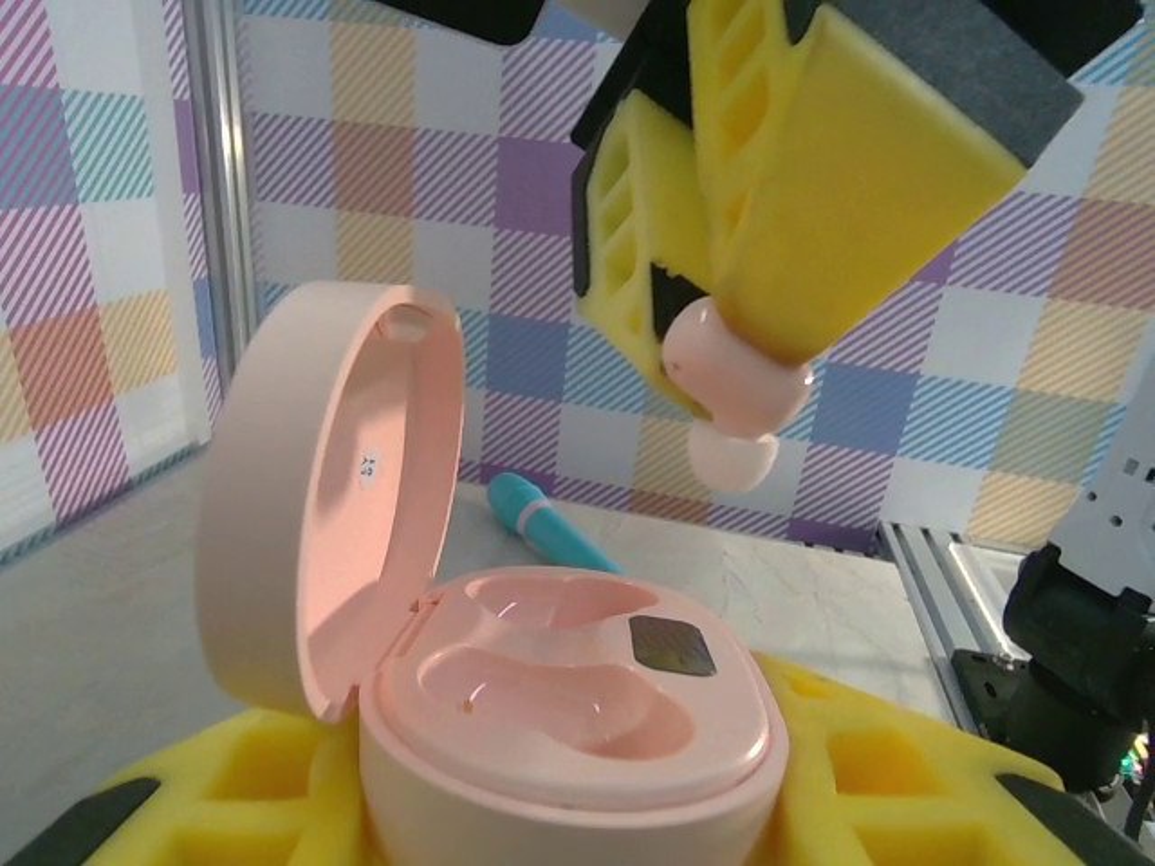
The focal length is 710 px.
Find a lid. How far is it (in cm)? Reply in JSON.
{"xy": [367, 441], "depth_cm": 8.6}
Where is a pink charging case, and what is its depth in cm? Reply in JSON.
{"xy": [560, 717], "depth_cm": 6.6}
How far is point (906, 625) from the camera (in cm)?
58.1
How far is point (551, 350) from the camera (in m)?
0.758
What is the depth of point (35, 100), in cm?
54.5
